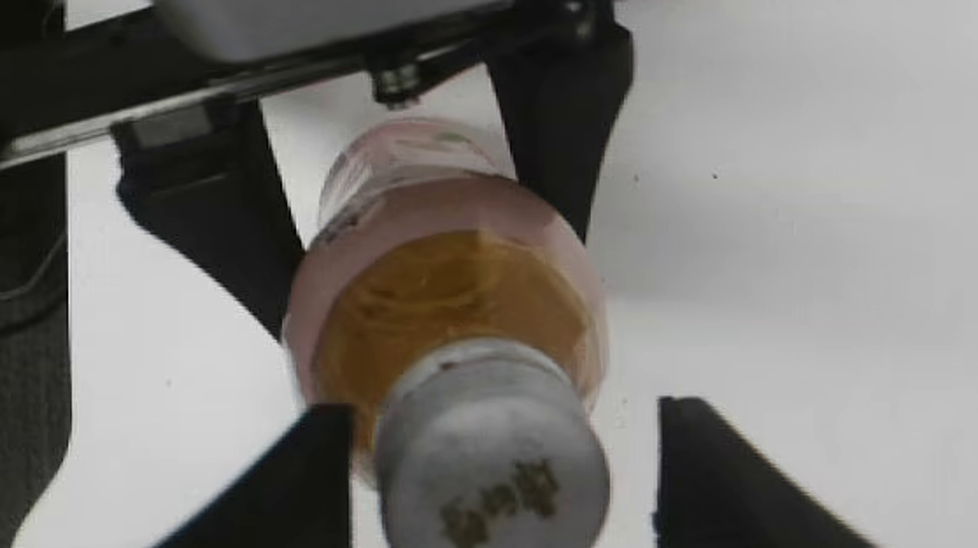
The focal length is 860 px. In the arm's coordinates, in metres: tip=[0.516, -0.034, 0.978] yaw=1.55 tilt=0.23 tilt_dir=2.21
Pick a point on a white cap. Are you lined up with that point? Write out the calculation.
White cap: pixel (489, 484)
Where the gripper would land: (511, 467)
Gap right in the image ≈ -0.006 m
Gap up in the image ≈ 0.007 m
Image right, in the arm's axes = (cos(yaw), sin(yaw)) = (cos(1.55), sin(1.55)) = (0.021, 1.000)
Image up, in the arm's axes = (-sin(yaw), cos(yaw)) = (-1.000, 0.021)
Move = gap right · image right + gap up · image up = -0.006 · (0.021, 1.000) + 0.007 · (-1.000, 0.021) = (-0.007, -0.006) m
Goal = tip + move = (0.516, -0.034) + (-0.007, -0.006) = (0.509, -0.040) m
Length of the move = √((-0.007)² + (-0.006)²) = 0.009 m
Lined up (within 0.02 m)? 0.009 < 0.02, so yes
